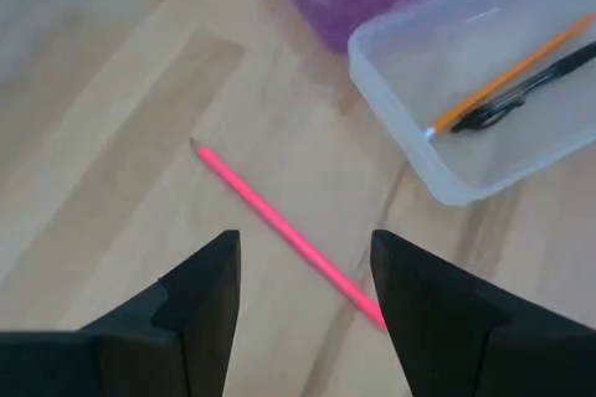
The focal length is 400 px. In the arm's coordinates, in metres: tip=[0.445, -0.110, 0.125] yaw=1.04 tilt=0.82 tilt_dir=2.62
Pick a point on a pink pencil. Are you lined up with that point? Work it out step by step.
Pink pencil: pixel (287, 232)
Going straight down, the gripper lands at: (292, 317)
Error right in the image ≈ -0.003 m
Error up in the image ≈ 0.048 m
Image right, in the arm's axes = (cos(yaw), sin(yaw)) = (cos(1.04), sin(1.04)) = (0.506, 0.862)
Image up, in the arm's axes = (-sin(yaw), cos(yaw)) = (-0.862, 0.506)
Move = error right · image right + error up · image up = -0.003 · (0.506, 0.862) + 0.048 · (-0.862, 0.506) = (-0.043, 0.022) m
Goal = tip + move = (0.445, -0.110) + (-0.043, 0.022) = (0.402, -0.088) m
Length of the move = √((-0.043)² + 0.022²) = 0.048 m
Lined up (within 0.02 m)? 0.048 ≥ 0.02, so no
